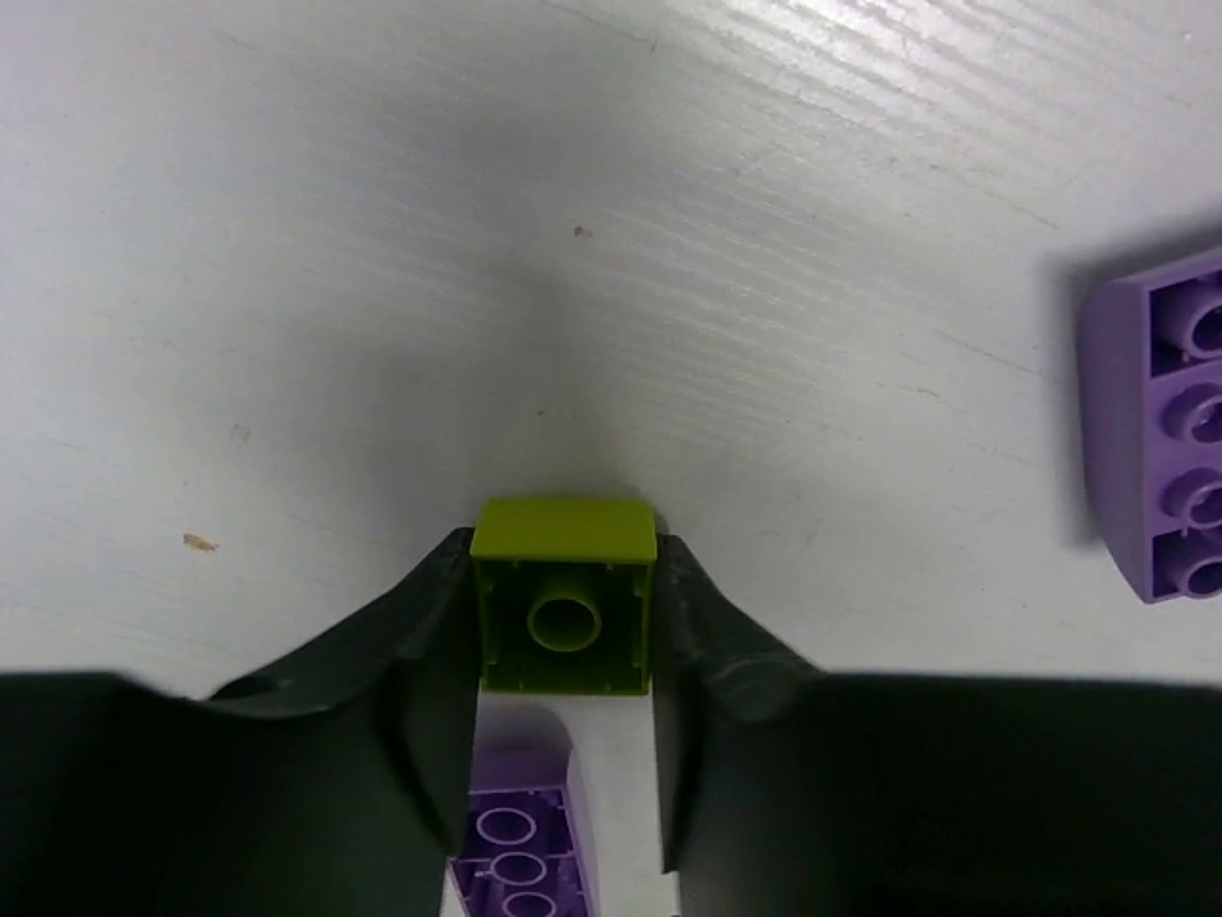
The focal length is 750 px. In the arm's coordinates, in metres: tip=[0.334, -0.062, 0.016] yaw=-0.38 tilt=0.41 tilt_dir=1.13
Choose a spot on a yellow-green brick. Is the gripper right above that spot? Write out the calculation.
Yellow-green brick: pixel (566, 526)
Going straight down, the gripper lands at: (569, 550)
Offset right in the image ≈ -0.001 m
Offset up in the image ≈ 0.009 m
Image right, in the arm's axes = (cos(yaw), sin(yaw)) = (cos(-0.38), sin(-0.38)) = (0.929, -0.371)
Image up, in the arm's axes = (-sin(yaw), cos(yaw)) = (0.371, 0.929)
Move = offset right × image right + offset up × image up = -0.001 × (0.929, -0.371) + 0.009 × (0.371, 0.929) = (0.002, 0.009) m
New position = tip + move = (0.334, -0.062) + (0.002, 0.009) = (0.336, -0.053) m
Distance to move = √(0.002² + 0.009²) = 0.009 m
Lined up (within 0.02 m)? 0.009 < 0.02, so yes
